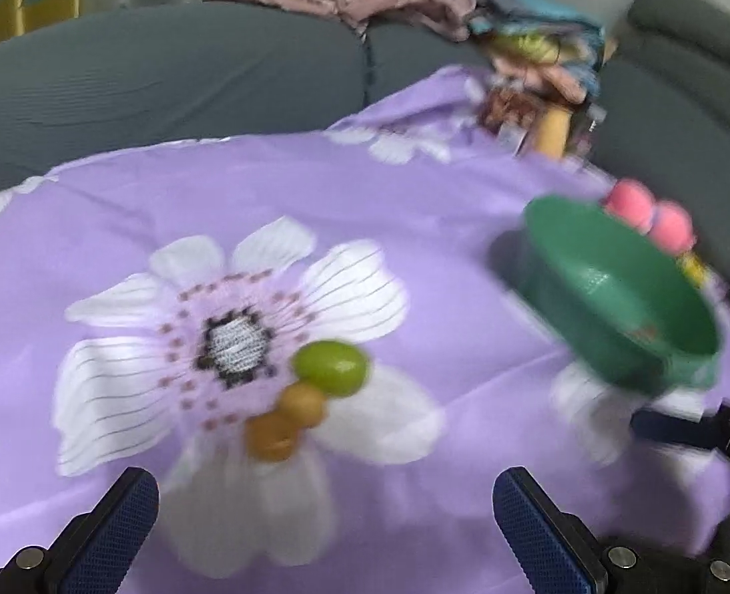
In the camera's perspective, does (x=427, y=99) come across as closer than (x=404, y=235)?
No

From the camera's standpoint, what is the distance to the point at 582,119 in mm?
738

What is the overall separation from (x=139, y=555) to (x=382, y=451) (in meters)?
0.136

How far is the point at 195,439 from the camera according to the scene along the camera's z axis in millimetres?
190

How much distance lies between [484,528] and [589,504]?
0.069 meters

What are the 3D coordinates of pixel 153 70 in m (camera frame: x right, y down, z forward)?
(-0.278, -0.325, 0.453)

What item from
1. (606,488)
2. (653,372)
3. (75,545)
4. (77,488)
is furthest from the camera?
(653,372)

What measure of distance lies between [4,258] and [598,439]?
0.483 metres

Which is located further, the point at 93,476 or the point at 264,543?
the point at 264,543

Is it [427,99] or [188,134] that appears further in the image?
[427,99]

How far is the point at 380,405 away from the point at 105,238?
0.251 m

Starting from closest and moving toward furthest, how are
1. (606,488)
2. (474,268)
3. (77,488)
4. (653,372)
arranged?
1. (77,488)
2. (606,488)
3. (653,372)
4. (474,268)

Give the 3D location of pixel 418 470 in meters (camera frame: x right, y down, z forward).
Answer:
(0.030, 0.092, 0.206)

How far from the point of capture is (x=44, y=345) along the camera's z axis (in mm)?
194

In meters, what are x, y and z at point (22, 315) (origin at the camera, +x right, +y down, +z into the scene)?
(-0.244, 0.004, 0.221)

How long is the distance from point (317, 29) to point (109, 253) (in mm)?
501

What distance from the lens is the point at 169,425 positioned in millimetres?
189

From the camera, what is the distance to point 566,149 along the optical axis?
78.3 cm

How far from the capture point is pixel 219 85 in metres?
0.509

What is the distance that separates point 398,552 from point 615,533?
12.9 centimetres

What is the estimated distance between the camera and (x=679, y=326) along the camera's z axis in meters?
0.312

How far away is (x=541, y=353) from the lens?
0.253 metres

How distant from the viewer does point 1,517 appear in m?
0.121
